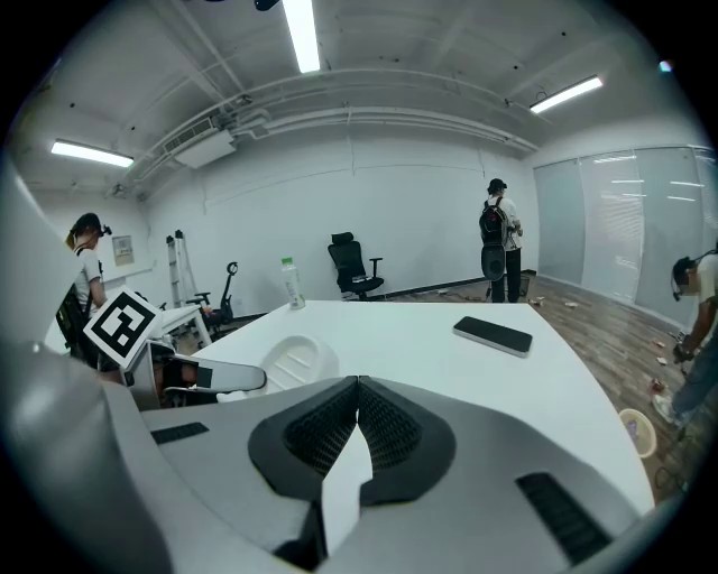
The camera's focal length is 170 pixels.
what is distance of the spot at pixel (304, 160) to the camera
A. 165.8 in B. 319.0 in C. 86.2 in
C
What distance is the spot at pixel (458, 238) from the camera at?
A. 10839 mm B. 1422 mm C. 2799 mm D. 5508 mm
C
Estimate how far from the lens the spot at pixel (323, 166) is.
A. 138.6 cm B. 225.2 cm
B
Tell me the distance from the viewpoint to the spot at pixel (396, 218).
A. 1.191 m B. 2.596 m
B
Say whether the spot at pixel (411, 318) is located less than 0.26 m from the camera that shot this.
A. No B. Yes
A
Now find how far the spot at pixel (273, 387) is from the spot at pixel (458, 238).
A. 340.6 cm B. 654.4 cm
A
